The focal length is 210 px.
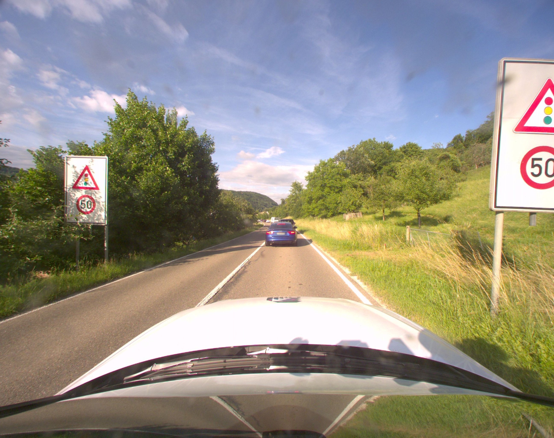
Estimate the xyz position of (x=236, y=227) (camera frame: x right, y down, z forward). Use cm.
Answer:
(-604, 128, 2842)

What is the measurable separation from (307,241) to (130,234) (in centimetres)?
972

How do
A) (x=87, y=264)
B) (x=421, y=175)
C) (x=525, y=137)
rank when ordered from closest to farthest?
(x=525, y=137), (x=87, y=264), (x=421, y=175)

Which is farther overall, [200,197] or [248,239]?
[248,239]

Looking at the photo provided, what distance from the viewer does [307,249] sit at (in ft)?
34.6

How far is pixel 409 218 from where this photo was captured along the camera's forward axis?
2171 cm

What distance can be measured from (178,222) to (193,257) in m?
3.84

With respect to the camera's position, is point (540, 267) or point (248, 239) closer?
point (540, 267)

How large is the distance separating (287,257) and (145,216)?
6178 millimetres

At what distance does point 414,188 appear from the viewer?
1348 centimetres

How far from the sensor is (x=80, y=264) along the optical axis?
861 cm

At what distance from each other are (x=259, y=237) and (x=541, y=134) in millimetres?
16698

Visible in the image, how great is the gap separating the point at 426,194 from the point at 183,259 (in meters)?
14.1

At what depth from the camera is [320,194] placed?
37422 millimetres

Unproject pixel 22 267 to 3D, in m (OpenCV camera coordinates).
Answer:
(-5.81, 1.10, 4.67)

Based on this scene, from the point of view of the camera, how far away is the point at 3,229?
4779 mm

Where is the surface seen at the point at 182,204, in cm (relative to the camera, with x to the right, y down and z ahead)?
(-532, -71, 1125)

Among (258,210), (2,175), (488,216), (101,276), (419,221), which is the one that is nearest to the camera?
(488,216)

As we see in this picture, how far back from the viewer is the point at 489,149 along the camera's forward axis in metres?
2.93

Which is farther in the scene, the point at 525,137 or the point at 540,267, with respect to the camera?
the point at 540,267

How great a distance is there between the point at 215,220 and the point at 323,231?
969 cm

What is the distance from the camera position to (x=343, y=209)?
1267 inches

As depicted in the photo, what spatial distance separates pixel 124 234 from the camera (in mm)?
8989
